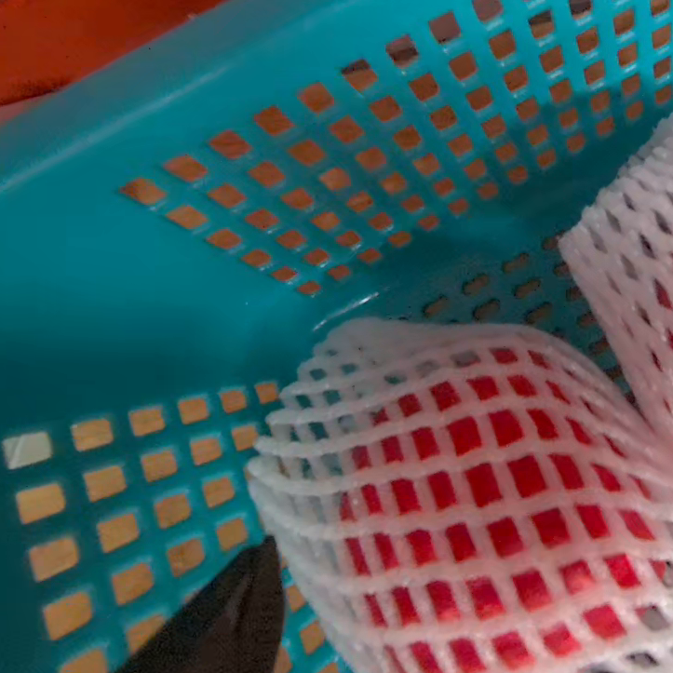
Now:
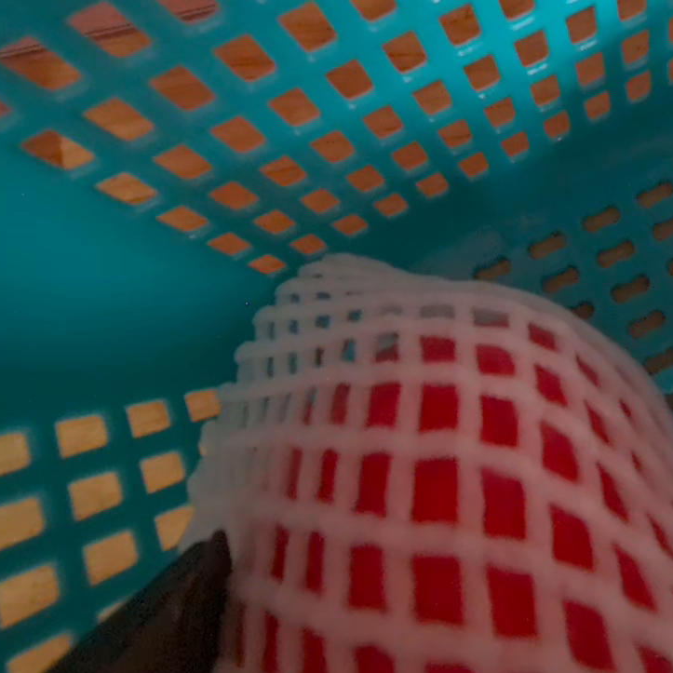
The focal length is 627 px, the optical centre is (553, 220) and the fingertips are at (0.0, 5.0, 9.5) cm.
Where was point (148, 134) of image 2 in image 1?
[242, 203]
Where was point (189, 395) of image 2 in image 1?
[258, 385]
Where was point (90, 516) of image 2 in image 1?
[204, 462]
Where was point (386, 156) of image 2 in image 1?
[396, 205]
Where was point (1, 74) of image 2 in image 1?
[165, 175]
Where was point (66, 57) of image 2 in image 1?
[202, 161]
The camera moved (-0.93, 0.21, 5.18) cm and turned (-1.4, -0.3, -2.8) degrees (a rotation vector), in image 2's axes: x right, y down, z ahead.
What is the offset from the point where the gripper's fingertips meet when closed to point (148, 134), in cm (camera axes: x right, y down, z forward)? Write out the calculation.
Same point in image 1: (242, 203)
Lens distortion: small
Corrected for the turn = (242, 203) rotated by (1.4, 0.3, 2.8) degrees = (247, 173)
Parallax in x = 247 - 148 = 99 px
Pixels from centre = 247 - 553 = -306 px
Depth = (focal length · move right - pixels from centre · move ahead) / parallax = (627 · (-0.93) - (-306) · 5.18) / 99 = (-583.11 - (-1585.08)) / 99 = 1001.97 / 99 = 10.1 cm
Right of the camera = (x - centre x) · depth / focal length = (148 - 553) · 10.1 / 627 = -6.5 cm
Down from the camera = (y - centre y) · depth / focal length = (134 - 220) · 10.1 / 627 = -1.4 cm
From the fingertips = (right, down, depth) - fingertips = (-6.5, -1.4, 10.1) - (0.0, 5.0, 9.5) = (-6.5, -6.4, 0.6) cm
Between the fingers? no
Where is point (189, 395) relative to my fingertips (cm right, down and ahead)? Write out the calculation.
Same point in image 1: (258, 385)
Lens distortion: small
Corrected for the turn = (258, 385) rotated by (1.4, 0.3, 2.8) degrees = (256, 354)
Parallax in x = 256 - 189 = 67 px
Pixels from centre = 256 - 553 = -297 px
Depth = (focal length · move right - pixels from centre · move ahead) / parallax = (627 · (-0.93) - (-297) · 5.18) / 67 = (-583.11 - (-1538.46)) / 67 = 955.35 / 67 = 14.3 cm
Right of the camera ≈ -8.3 cm
Down from the camera ≈ 3.7 cm
From the fingertips = (right, down, depth) - fingertips = (-8.3, 3.7, 14.3) - (0.0, 5.0, 9.5) = (-8.3, -1.3, 4.8) cm
Between the fingers? no
